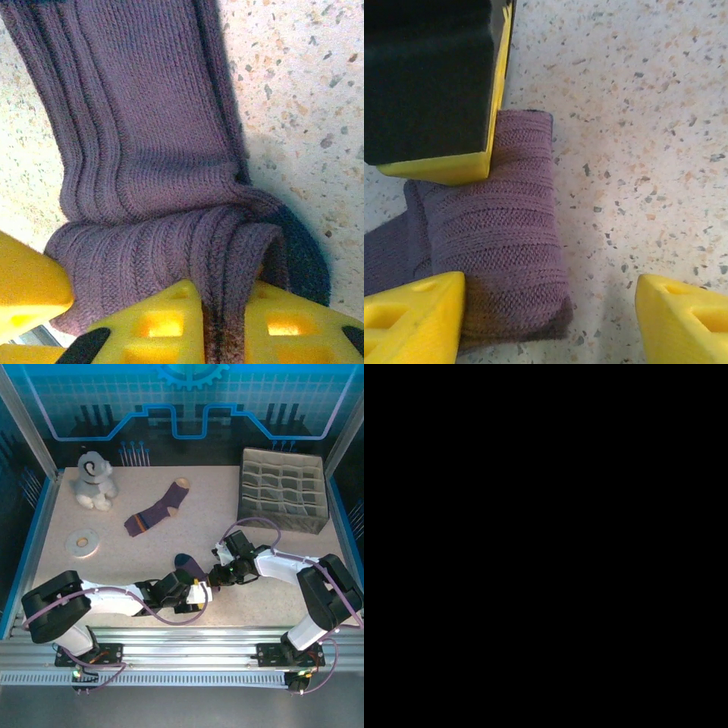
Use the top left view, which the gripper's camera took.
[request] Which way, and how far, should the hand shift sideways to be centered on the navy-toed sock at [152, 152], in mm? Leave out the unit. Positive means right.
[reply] -27
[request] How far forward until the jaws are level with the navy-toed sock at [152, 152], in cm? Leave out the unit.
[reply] 3.8
